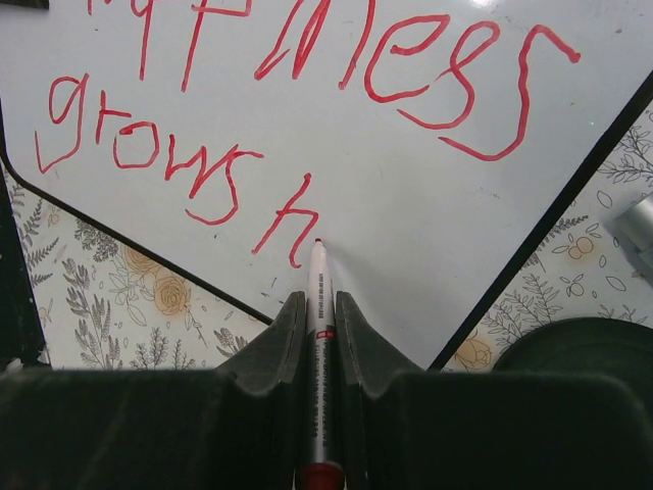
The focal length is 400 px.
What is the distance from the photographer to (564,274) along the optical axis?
0.705 feet

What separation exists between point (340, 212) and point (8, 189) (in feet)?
1.010

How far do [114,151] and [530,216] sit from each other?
8.36 inches

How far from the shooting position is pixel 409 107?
0.161 metres

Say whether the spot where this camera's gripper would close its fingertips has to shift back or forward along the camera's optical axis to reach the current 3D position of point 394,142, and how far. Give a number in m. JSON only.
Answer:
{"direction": "forward", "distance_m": 0.019}

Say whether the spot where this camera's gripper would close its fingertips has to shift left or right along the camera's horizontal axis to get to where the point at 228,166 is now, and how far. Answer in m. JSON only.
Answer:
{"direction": "left", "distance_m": 0.048}

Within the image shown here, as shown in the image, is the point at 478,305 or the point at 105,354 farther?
the point at 105,354

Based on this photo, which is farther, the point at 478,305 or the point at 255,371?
the point at 478,305

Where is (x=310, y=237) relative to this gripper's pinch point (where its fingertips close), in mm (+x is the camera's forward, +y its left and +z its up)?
(52, 7, 25)

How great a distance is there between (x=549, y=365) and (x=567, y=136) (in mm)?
115

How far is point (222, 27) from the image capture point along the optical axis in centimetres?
17.1

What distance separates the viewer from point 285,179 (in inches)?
7.58

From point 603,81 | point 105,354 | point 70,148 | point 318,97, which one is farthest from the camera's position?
point 105,354

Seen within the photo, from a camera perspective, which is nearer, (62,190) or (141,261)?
(62,190)

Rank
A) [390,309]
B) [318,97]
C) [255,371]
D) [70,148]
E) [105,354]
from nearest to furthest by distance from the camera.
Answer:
[255,371], [318,97], [390,309], [70,148], [105,354]

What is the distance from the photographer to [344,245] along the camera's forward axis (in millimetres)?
197

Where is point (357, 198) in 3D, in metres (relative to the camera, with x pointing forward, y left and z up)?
(0.184, -0.014, 0.023)

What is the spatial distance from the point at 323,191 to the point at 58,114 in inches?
6.30

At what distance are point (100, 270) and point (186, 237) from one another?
0.370 ft

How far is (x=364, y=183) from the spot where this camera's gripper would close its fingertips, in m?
0.061

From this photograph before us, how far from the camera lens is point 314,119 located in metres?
0.175

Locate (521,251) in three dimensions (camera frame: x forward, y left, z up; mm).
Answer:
(170, -83, -1)

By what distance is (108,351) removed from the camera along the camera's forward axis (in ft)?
0.940

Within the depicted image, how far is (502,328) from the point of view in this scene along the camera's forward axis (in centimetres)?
22.0

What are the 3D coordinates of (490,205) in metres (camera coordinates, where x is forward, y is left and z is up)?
(0.166, -0.068, 0.018)

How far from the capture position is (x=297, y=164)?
0.614ft

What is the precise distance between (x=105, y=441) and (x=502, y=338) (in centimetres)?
22.3
